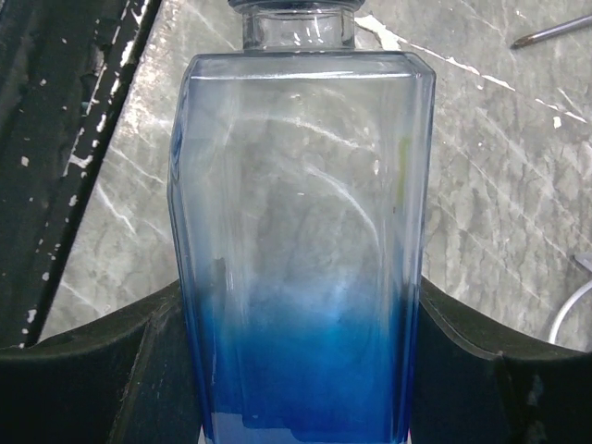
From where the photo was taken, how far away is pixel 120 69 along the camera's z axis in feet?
0.717

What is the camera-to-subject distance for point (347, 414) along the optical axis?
4.01 inches

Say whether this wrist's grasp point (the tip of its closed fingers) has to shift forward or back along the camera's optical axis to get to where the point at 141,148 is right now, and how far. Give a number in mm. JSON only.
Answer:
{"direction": "forward", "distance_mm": 71}

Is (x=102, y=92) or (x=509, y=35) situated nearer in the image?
(x=102, y=92)

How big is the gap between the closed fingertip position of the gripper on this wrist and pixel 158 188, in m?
0.112

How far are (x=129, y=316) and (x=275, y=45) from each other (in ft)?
0.228

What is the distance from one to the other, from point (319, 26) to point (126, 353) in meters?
0.078

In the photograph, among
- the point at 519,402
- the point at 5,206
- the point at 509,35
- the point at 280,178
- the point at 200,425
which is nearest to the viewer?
the point at 519,402

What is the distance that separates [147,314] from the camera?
95mm

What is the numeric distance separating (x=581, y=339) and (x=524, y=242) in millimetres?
79

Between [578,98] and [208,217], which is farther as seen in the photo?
[578,98]

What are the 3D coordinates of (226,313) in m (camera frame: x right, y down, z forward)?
(-0.016, 0.022, 0.097)

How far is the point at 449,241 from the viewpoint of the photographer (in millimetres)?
244

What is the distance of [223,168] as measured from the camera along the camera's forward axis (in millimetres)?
86

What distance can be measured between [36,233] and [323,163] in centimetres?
18.8

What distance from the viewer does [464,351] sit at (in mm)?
66

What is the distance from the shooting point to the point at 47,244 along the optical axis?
0.213 metres

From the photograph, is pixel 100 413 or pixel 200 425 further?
pixel 200 425

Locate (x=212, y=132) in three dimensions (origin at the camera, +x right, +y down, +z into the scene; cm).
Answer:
(-1.7, -1.9, 8.5)

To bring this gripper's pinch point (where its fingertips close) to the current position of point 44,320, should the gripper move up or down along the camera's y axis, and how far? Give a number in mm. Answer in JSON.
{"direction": "down", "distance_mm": 33}

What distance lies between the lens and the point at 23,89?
211 millimetres

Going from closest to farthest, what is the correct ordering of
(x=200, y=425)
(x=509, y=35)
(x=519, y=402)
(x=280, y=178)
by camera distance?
(x=519, y=402) < (x=280, y=178) < (x=200, y=425) < (x=509, y=35)

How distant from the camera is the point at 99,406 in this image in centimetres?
6.8

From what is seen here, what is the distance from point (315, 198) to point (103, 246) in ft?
0.553

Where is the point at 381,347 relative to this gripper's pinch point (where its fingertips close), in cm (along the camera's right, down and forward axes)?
(1.7, 1.3, -5.3)

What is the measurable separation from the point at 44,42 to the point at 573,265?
0.341 metres

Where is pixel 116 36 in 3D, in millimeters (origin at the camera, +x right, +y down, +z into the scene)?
(-95, -99, 218)
